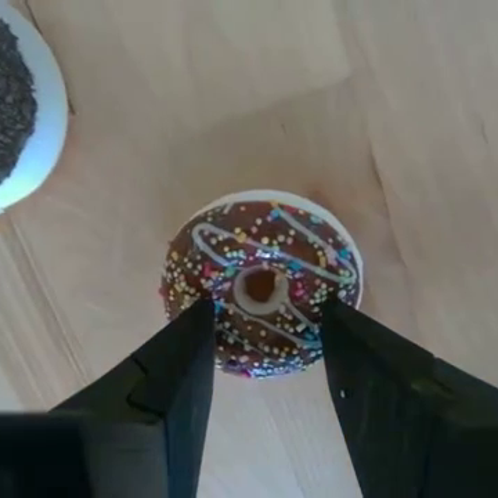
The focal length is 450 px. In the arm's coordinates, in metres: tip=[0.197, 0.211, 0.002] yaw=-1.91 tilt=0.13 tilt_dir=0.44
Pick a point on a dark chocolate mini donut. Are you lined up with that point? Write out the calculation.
Dark chocolate mini donut: pixel (263, 255)
Where the gripper would land: (277, 326)
Error right in the image ≈ -0.003 m
Error up in the image ≈ 0.020 m
Image right, in the arm's axes = (cos(yaw), sin(yaw)) = (cos(-1.91), sin(-1.91)) = (-0.333, -0.943)
Image up, in the arm's axes = (-sin(yaw), cos(yaw)) = (0.943, -0.333)
Move = error right × image right + error up × image up = -0.003 × (-0.333, -0.943) + 0.020 × (0.943, -0.333) = (0.020, -0.004) m
Target = tip + move = (0.197, 0.211) + (0.020, -0.004) = (0.217, 0.207) m
Length of the move = √(0.020² + (-0.004)²) = 0.02040 m
Lined up (within 0.02 m)? 0.02040 ≥ 0.02, so no
